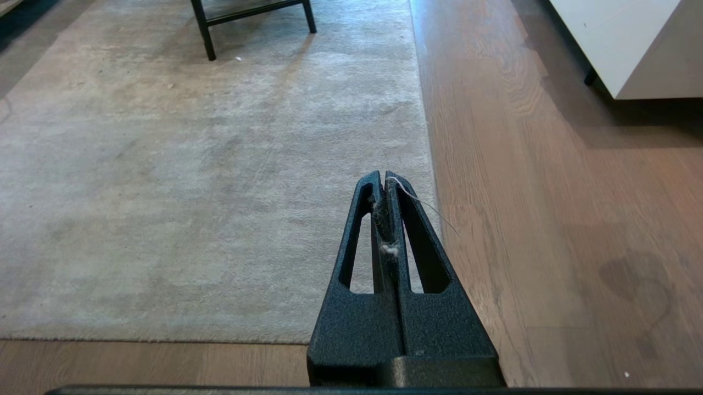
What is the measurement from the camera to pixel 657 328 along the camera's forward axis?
68.9cm

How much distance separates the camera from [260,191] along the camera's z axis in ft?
3.026

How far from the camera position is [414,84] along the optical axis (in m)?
1.162

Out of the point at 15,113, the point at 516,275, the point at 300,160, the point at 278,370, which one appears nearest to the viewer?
the point at 278,370

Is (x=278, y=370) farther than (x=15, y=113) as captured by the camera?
No

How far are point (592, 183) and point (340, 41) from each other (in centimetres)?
97.4

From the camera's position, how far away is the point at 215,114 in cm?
111.2

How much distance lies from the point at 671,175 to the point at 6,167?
6.044 ft

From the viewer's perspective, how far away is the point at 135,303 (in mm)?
758

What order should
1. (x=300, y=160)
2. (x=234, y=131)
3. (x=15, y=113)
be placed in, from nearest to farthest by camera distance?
1. (x=300, y=160)
2. (x=234, y=131)
3. (x=15, y=113)

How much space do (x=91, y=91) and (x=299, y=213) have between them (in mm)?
937

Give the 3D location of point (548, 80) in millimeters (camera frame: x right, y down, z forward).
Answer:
(655, -417, 1160)

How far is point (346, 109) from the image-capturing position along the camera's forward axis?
1.101 m

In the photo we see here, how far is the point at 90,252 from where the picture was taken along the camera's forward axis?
0.837 metres

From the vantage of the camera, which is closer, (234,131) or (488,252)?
(488,252)

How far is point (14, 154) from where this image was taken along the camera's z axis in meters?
1.041

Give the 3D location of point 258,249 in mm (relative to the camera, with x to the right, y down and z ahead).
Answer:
(-218, 105, 824)

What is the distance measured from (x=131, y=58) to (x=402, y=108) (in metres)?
1.054

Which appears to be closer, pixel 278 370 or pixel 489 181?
pixel 278 370

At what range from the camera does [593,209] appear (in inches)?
33.69

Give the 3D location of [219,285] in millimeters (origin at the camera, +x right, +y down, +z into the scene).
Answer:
(-291, 178, 775)

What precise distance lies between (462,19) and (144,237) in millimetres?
1375

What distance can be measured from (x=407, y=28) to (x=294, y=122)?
66.3cm
